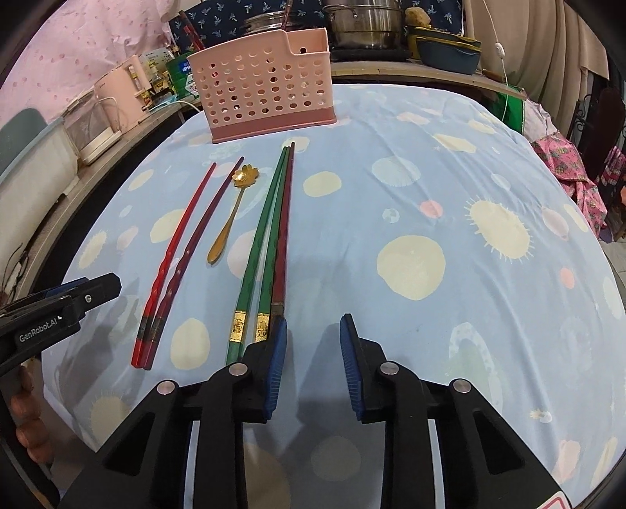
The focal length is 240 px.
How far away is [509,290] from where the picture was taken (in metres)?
0.12

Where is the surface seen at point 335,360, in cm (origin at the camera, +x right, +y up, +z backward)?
(1.1, -5.0, -11.9)

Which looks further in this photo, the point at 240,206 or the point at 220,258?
the point at 240,206

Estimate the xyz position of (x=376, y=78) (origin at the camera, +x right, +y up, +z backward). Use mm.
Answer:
(168, 501, -499)

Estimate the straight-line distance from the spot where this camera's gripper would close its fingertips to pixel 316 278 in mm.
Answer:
34

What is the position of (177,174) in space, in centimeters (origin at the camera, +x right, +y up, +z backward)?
(-18.1, 11.7, -26.9)

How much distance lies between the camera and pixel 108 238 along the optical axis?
222mm

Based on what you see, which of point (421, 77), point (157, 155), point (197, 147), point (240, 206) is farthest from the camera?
point (421, 77)

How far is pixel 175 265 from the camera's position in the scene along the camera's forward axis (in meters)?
0.17

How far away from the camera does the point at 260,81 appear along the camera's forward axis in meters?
0.24

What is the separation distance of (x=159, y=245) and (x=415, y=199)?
0.750ft

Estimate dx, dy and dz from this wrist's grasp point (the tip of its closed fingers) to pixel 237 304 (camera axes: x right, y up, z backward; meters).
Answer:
(-0.049, 0.011, -0.015)

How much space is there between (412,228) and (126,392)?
23.9 centimetres

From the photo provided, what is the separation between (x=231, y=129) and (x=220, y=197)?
0.479 ft

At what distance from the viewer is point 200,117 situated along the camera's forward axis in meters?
0.43

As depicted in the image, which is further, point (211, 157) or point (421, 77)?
point (421, 77)

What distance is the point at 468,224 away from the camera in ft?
0.51

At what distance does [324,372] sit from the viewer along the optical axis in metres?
0.12

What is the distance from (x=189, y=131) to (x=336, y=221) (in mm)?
391

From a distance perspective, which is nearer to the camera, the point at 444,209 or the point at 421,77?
the point at 444,209

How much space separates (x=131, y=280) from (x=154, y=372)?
0.10 metres

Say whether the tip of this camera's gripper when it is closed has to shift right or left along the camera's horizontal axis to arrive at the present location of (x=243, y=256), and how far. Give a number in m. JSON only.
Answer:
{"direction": "left", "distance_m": 0.052}

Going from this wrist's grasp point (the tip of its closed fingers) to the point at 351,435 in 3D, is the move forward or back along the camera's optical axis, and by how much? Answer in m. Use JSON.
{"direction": "back", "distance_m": 0.035}

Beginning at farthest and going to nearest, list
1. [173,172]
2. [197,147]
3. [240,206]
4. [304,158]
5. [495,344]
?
[197,147], [173,172], [304,158], [240,206], [495,344]

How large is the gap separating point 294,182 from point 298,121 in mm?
140

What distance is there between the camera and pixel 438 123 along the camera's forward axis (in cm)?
26.6

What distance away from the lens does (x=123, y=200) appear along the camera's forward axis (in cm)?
27.0
